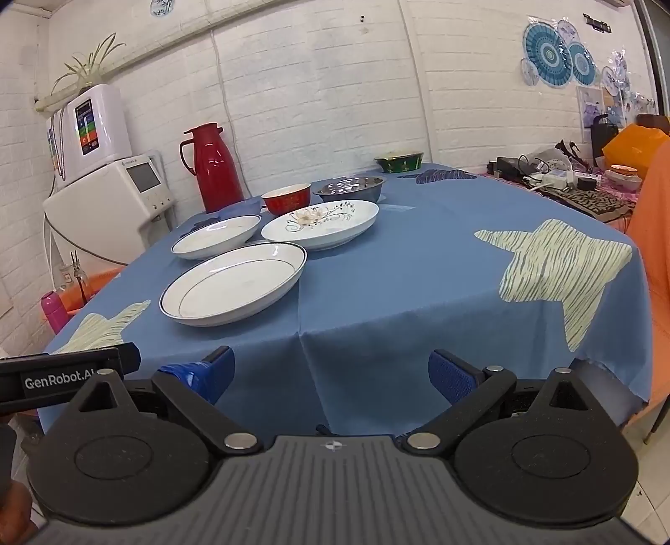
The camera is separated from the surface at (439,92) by 37.6in.
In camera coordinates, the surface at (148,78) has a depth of 32.6in.
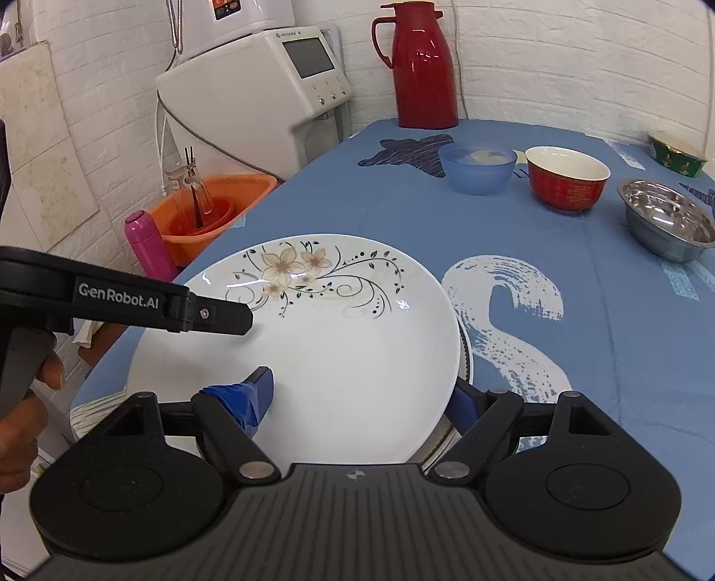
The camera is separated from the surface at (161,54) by 26.9in.
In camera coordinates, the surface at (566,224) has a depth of 12.0in.
